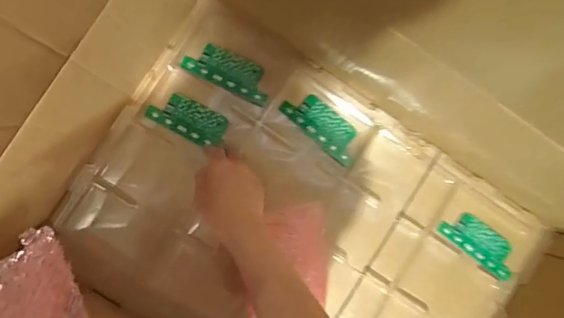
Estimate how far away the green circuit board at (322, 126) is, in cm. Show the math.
Opposite edges: (282, 101), (352, 159)
Real span ≈ 13.8 cm
Apparent span = √((352 − 282)² + (159 − 101)²) = 91 px
Focal length ≈ 430 px
Depth = focal length × real span ÷ apparent span = 430 × 13.8 ÷ 91 = 65.2 cm
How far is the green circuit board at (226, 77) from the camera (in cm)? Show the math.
Opposite edges: (183, 57), (268, 99)
Real span ≈ 14.1 cm
Apparent span = √((268 − 183)² + (99 − 57)²) = 95 px
Depth = focal length × real span ÷ apparent span = 430 × 14.1 ÷ 95 = 63.8 cm
